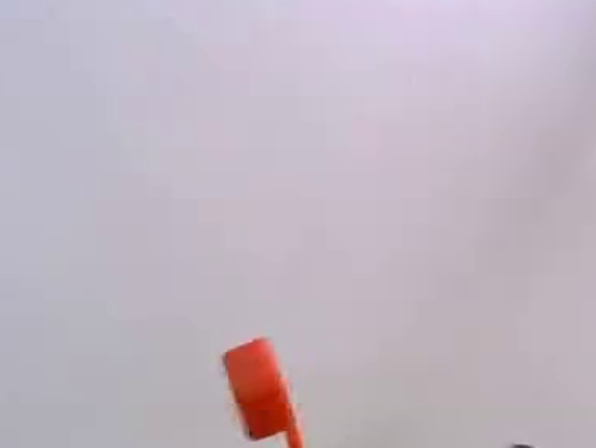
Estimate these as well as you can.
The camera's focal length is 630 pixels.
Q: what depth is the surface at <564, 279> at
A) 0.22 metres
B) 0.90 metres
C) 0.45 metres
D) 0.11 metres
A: B
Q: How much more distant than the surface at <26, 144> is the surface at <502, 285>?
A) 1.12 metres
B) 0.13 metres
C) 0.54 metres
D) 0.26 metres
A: C
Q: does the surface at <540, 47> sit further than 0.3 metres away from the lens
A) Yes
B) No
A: A
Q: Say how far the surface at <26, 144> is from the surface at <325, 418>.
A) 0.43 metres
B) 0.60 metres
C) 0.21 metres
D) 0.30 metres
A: B
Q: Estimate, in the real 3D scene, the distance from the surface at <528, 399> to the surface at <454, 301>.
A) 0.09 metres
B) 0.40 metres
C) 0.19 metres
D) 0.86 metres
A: C
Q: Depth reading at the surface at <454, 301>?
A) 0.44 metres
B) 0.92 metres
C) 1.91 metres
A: B
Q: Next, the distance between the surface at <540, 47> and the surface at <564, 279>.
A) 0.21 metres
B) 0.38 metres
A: B
